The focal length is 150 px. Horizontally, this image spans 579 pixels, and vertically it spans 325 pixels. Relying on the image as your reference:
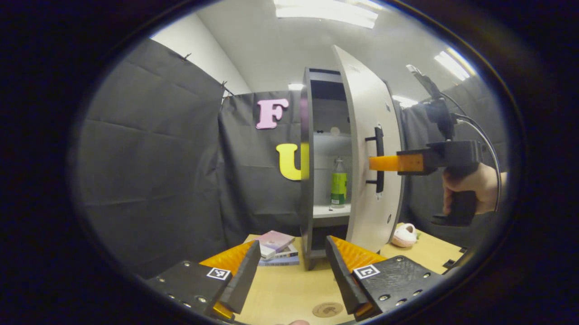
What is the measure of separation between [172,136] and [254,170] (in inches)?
27.05

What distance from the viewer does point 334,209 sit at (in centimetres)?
55.0

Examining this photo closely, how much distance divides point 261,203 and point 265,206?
0.04 m

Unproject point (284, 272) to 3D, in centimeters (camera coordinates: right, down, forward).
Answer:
(-1.6, 57.9, 50.1)

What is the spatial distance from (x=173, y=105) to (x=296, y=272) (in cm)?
129.9

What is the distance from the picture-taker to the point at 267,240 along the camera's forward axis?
703 millimetres

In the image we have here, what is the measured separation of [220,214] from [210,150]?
1.940ft

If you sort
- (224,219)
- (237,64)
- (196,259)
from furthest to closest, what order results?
(237,64) → (224,219) → (196,259)

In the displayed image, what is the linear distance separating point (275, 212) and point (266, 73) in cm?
267.3

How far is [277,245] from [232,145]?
0.91 meters

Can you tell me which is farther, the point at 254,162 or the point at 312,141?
the point at 254,162

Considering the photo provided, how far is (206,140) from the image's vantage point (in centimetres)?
99.7

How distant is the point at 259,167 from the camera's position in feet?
3.67

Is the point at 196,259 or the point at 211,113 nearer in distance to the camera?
the point at 196,259

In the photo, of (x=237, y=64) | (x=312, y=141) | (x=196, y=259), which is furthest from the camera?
(x=237, y=64)

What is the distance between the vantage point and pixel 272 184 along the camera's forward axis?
1103 millimetres

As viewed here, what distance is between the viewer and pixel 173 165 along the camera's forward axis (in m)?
0.70

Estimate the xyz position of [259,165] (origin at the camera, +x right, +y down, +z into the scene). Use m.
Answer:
(-0.226, 0.006, 1.123)

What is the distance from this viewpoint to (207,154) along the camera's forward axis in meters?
1.00

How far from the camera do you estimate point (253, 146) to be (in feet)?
3.79

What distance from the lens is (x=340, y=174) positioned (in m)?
0.56

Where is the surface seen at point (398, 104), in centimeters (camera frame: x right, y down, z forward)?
(117.7, -73.1, 107.6)

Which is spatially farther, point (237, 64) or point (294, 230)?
point (237, 64)
